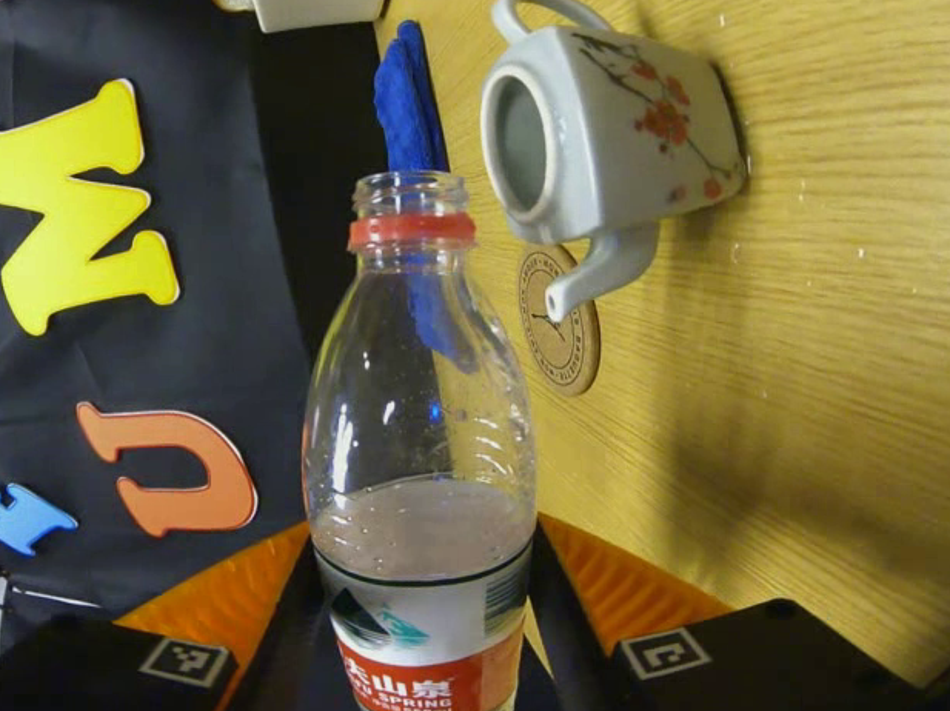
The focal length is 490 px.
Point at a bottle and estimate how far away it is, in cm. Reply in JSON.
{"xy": [414, 425], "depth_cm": 9.3}
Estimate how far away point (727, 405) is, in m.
0.172
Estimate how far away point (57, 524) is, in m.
0.679
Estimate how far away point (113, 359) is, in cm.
61.1
